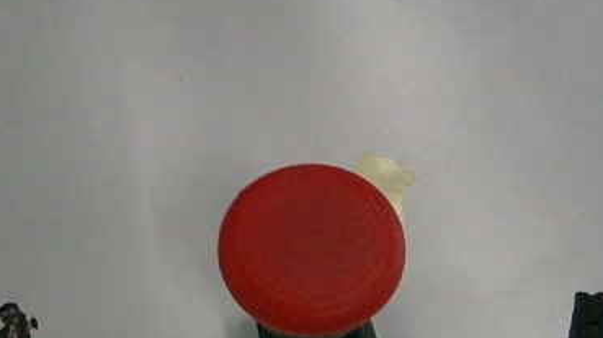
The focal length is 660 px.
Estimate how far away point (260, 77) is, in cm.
25.3
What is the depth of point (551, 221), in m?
0.203
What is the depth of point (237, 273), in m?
0.129
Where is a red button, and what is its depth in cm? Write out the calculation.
Position in the image: (309, 242)
Edge pixels: (219, 250), (406, 250)
Apparent span = 406 − 219 = 187 px
Physical span ≈ 3.7 cm
Depth = focal length × physical span / apparent span = 660 × 3.7 / 187 = 13.1 cm
